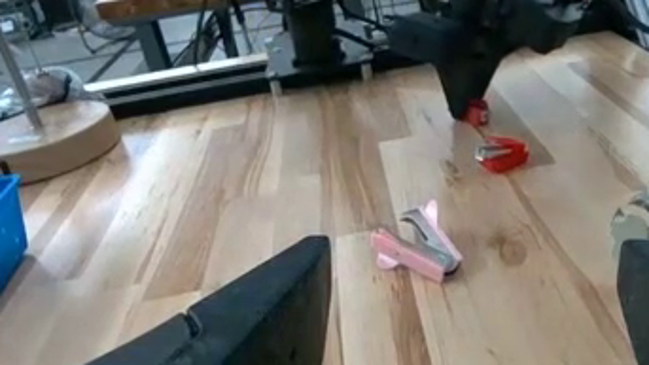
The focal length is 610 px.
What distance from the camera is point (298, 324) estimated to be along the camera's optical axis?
8.6 centimetres

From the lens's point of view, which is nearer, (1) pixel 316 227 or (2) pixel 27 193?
(1) pixel 316 227

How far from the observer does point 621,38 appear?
2.288 feet

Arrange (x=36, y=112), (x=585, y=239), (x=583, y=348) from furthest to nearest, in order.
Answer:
(x=36, y=112) > (x=585, y=239) > (x=583, y=348)

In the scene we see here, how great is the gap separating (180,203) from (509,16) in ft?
1.030

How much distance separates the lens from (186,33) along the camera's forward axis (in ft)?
6.422

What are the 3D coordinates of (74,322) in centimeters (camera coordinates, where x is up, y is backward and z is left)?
(-8.9, -42.0, 15.5)

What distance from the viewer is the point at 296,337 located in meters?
0.085

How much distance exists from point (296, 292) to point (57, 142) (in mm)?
614

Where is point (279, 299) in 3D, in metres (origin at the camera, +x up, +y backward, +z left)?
(-0.015, -0.082, 0.006)

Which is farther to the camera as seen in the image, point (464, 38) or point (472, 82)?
point (472, 82)

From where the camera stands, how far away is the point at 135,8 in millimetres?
1724

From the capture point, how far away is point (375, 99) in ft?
2.202

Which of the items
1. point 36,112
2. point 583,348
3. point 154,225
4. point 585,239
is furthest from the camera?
point 36,112

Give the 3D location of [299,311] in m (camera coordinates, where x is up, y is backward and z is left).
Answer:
(-0.018, -0.087, 0.003)

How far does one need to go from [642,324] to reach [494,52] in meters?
0.460

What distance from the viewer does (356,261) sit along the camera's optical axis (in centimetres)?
40.8

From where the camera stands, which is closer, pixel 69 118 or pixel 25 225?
pixel 25 225

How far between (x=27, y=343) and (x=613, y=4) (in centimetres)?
66.9

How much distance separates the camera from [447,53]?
1.512 feet

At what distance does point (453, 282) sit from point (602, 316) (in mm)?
91

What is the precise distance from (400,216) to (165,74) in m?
0.509

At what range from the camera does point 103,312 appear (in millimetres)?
423
